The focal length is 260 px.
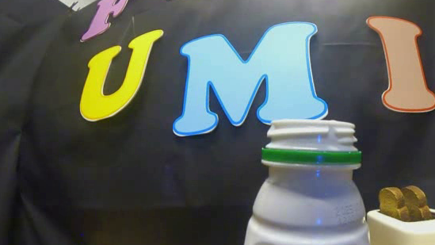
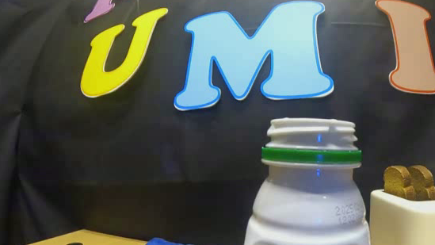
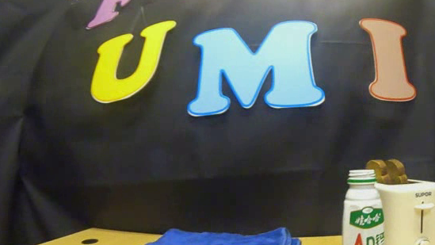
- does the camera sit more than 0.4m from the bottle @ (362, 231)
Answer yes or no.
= no
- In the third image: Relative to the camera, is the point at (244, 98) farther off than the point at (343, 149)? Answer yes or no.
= yes
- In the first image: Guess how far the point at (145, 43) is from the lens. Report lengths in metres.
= 0.733
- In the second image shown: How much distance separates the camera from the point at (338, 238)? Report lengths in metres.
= 0.064
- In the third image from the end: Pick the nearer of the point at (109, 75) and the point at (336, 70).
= point at (336, 70)
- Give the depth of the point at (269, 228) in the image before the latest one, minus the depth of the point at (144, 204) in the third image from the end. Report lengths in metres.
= -0.517
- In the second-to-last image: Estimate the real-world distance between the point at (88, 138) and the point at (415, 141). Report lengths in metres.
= 0.835
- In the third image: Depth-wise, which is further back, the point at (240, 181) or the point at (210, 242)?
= point at (240, 181)
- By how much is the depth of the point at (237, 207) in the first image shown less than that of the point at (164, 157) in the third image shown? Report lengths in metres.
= 0.172
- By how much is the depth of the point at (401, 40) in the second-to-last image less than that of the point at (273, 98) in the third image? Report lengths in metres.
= 0.179
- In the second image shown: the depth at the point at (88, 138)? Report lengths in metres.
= 0.695
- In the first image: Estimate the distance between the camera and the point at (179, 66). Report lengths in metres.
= 0.649
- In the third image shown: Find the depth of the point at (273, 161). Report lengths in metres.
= 0.595
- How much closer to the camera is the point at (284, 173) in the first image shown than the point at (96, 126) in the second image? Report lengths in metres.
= 0.604
